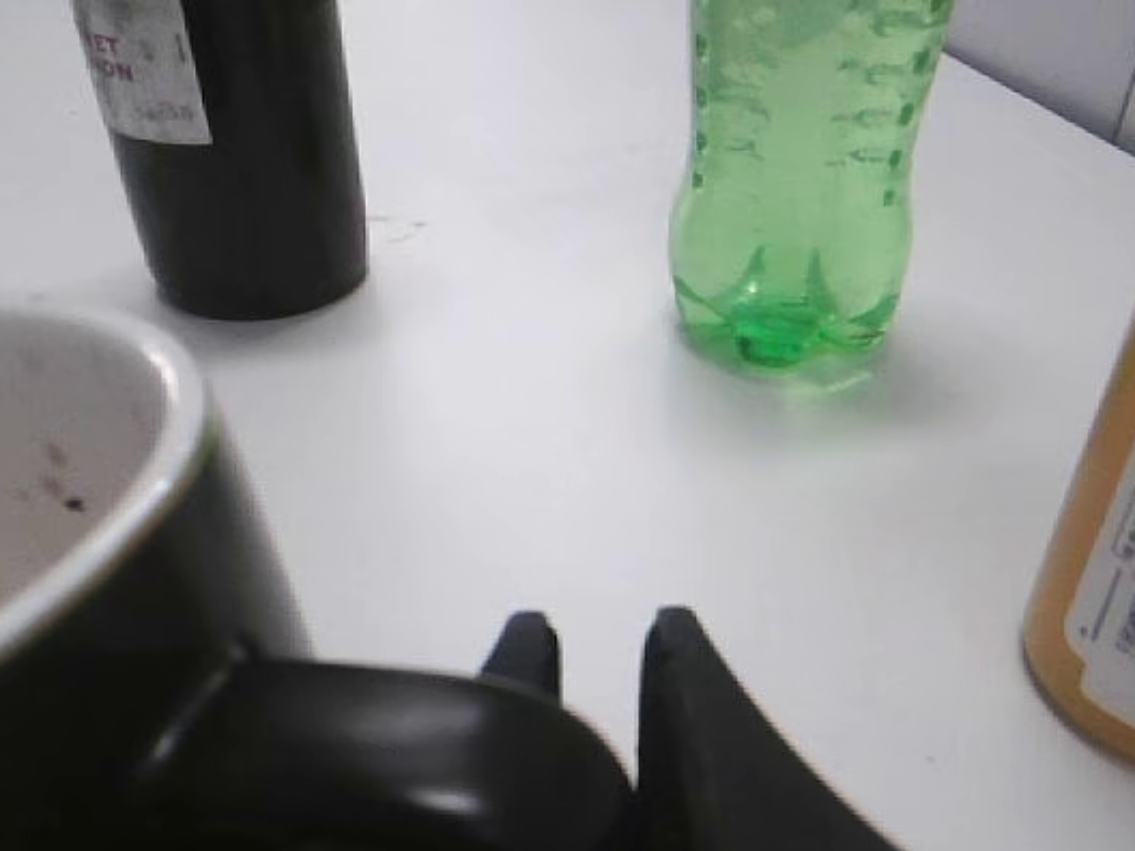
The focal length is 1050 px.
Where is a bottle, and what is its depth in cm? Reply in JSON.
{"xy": [226, 108], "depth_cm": 25.8}
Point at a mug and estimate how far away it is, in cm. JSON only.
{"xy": [239, 768], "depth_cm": 7.2}
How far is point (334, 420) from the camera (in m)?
0.253
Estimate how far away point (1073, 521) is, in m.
0.167
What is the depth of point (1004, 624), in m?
0.191
